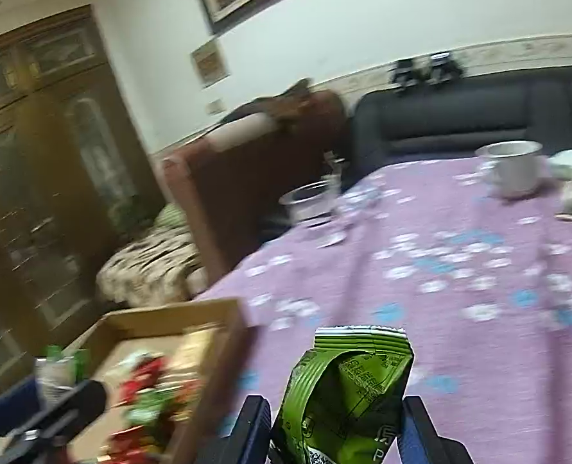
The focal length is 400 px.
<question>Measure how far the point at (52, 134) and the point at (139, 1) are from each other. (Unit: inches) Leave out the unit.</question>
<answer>49.5</answer>
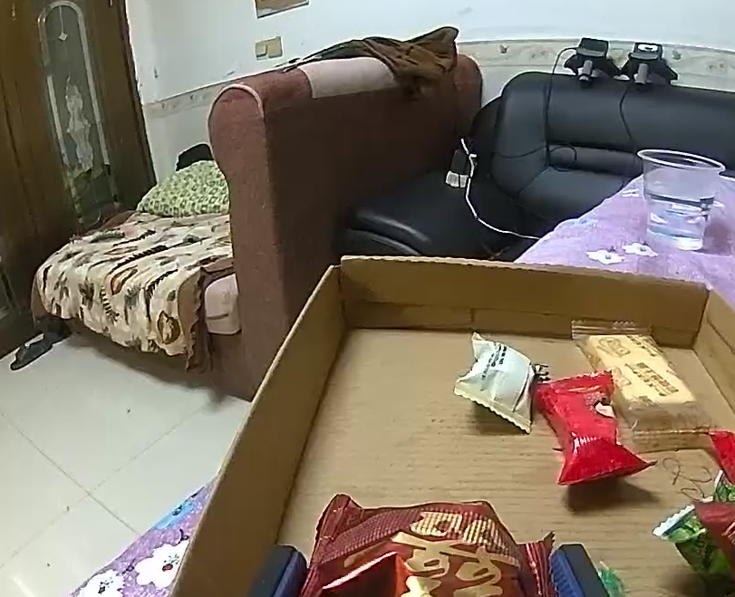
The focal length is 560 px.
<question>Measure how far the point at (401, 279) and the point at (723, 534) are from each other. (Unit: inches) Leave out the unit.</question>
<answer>7.9</answer>
